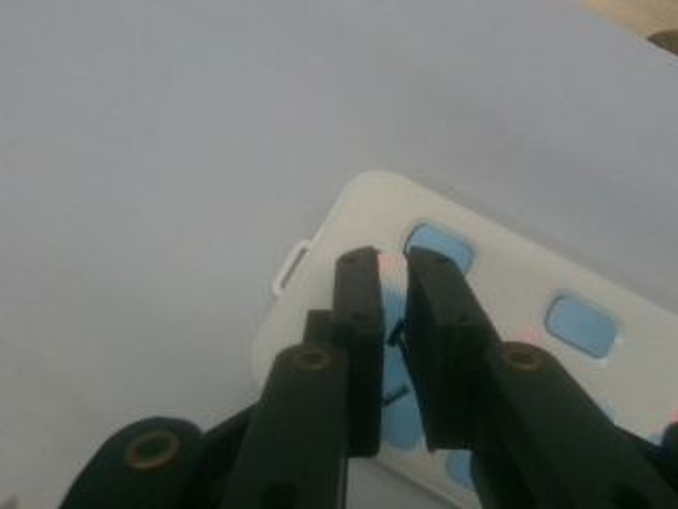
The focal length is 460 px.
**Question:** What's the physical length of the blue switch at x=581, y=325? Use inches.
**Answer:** Around 0.7 inches

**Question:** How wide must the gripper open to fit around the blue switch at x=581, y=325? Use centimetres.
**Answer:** Around 1.2 centimetres

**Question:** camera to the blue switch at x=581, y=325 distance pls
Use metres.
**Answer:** Around 0.122 metres

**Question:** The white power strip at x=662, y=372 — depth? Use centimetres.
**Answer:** Around 11.9 centimetres

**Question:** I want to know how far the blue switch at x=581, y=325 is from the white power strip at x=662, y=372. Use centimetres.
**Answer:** Around 2.3 centimetres

